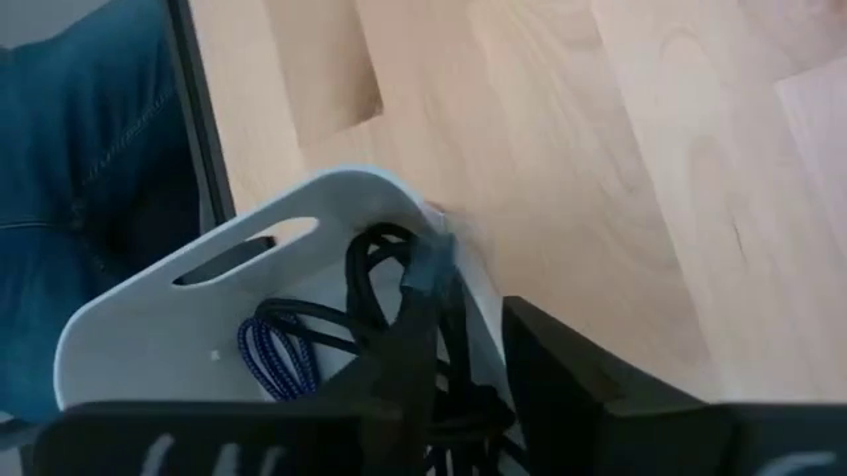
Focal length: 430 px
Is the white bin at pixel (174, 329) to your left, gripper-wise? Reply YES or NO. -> YES
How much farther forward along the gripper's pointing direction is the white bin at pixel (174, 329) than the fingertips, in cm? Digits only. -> 4.2
